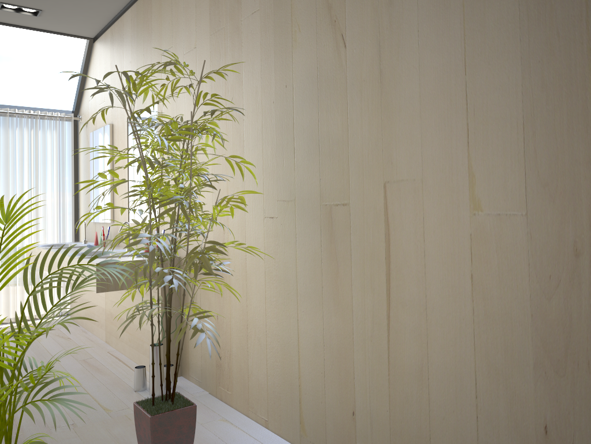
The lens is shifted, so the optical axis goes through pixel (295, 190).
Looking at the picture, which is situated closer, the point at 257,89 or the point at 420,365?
the point at 420,365

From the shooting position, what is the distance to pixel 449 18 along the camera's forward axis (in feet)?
5.43

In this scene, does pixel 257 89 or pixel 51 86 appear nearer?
pixel 257 89

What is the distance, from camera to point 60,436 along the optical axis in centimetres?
247

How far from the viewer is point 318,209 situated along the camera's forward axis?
2.19 m

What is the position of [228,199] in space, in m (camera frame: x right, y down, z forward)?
(-0.31, 0.04, 2.36)

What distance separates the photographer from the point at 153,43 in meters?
3.73

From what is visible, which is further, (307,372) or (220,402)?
(220,402)

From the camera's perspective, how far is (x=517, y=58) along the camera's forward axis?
1467 mm

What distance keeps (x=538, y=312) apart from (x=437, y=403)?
1.65ft

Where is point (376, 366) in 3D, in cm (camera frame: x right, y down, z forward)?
(30, 66, 192)

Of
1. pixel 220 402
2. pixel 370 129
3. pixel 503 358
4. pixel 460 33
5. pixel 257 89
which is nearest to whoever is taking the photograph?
pixel 503 358

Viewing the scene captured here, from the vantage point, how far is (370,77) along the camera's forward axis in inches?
76.5

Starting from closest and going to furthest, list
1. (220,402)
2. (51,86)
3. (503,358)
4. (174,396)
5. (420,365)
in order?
1. (503,358)
2. (420,365)
3. (174,396)
4. (220,402)
5. (51,86)

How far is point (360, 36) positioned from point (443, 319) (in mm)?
1094

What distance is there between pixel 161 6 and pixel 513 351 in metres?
3.18

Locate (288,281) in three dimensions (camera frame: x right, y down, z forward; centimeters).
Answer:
(-3, 42, 237)

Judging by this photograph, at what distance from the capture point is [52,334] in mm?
4535

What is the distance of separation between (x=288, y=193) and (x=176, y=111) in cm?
139

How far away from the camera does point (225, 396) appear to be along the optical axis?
2.85 m

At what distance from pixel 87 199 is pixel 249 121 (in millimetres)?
3161

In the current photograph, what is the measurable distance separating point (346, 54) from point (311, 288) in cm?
100

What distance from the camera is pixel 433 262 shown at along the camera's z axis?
1705 mm
